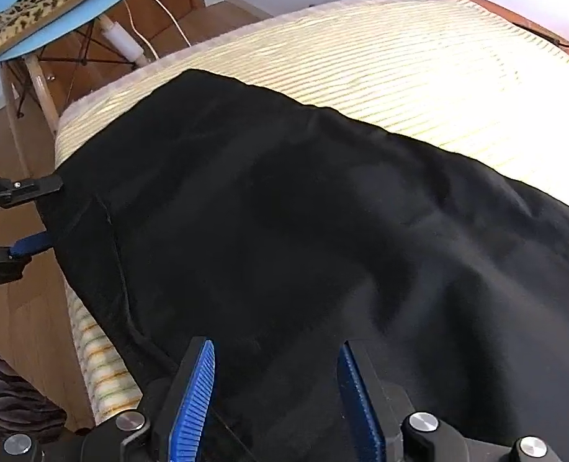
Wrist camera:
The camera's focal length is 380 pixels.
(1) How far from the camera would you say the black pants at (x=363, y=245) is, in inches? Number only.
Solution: 8.1
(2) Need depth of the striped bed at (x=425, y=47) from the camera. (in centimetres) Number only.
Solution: 36.2
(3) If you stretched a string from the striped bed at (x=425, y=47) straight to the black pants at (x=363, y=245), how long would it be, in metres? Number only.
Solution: 0.282
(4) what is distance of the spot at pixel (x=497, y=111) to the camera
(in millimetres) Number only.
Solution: 282
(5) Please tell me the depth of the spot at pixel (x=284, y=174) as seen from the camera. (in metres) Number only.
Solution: 0.249
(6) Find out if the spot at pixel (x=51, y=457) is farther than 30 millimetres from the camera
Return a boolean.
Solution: True
